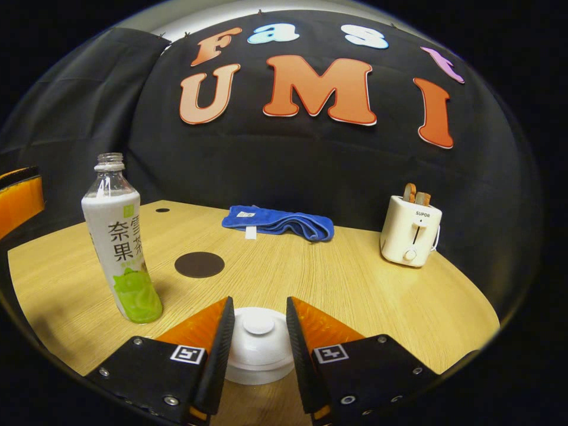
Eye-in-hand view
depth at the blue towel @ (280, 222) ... 51.0 centimeters
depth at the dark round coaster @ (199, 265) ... 29.6 centimeters
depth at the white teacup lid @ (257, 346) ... 9.9 centimeters
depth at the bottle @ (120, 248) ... 10.5 centimeters
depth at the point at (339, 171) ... 54.0 centimeters
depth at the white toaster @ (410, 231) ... 33.4 centimeters
